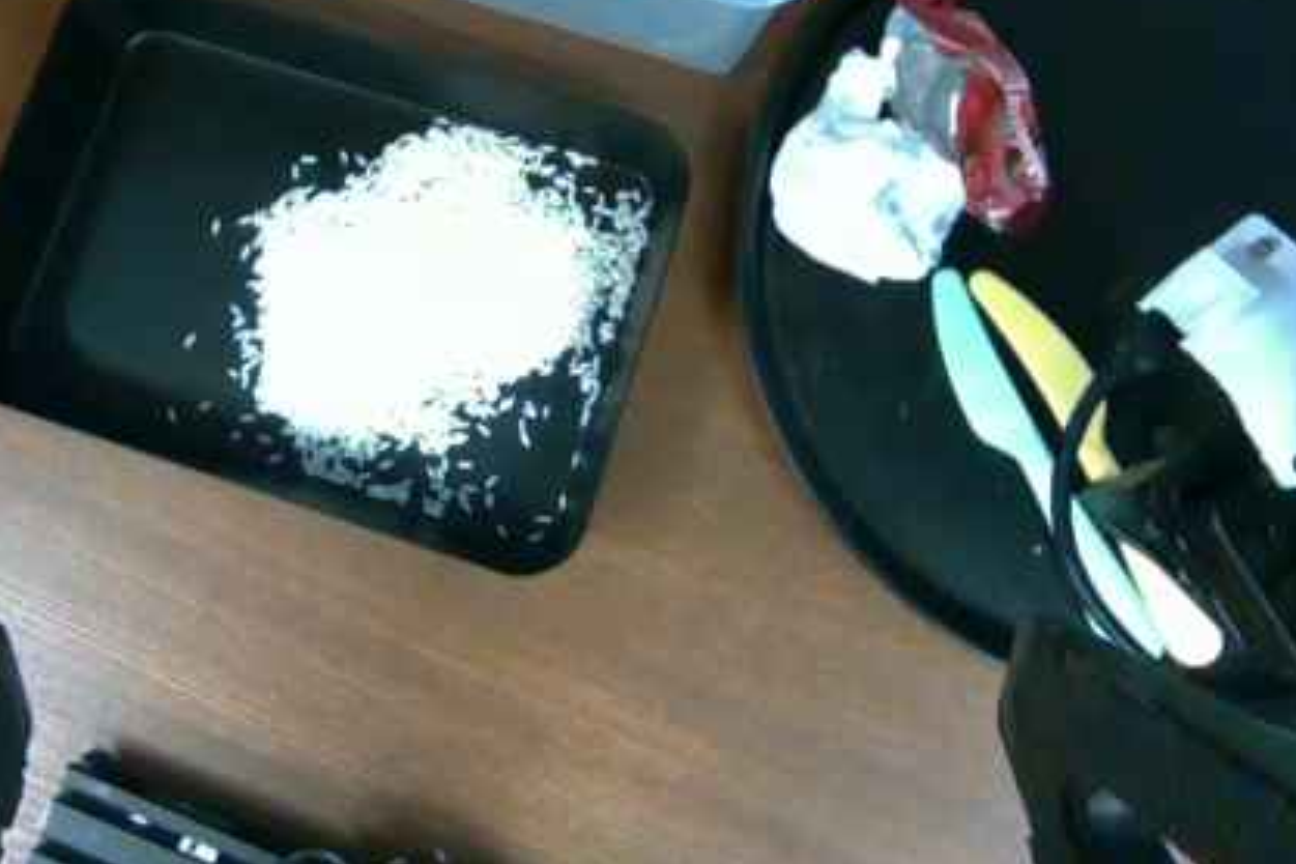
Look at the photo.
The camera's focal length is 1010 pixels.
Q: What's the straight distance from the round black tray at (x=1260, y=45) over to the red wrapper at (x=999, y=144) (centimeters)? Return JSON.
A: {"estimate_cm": 15.6}
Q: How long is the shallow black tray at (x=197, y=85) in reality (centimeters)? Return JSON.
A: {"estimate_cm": 27.3}
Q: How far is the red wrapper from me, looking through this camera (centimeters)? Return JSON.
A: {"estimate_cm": 39.3}
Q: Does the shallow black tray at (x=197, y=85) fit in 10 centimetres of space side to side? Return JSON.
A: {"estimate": false}
